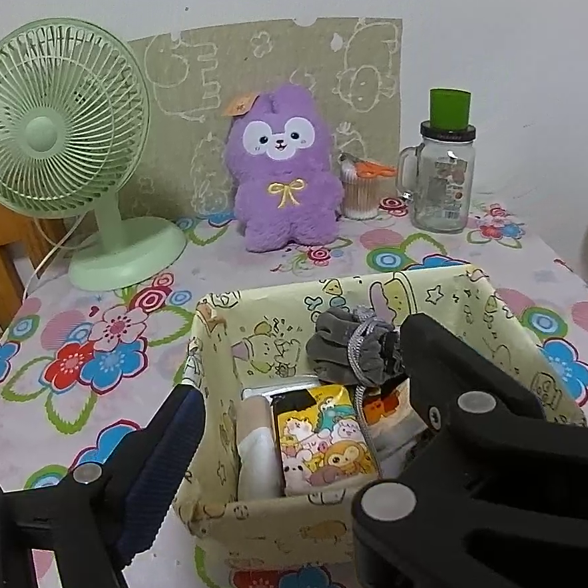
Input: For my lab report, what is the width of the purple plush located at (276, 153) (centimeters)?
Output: 12.2 cm
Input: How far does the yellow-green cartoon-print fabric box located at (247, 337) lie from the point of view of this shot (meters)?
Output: 0.275 m
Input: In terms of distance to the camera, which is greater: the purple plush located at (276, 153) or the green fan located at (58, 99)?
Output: The purple plush
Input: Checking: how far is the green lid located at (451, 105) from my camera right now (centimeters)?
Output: 45.1 cm
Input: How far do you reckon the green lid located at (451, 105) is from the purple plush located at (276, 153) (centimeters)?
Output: 22.1 cm
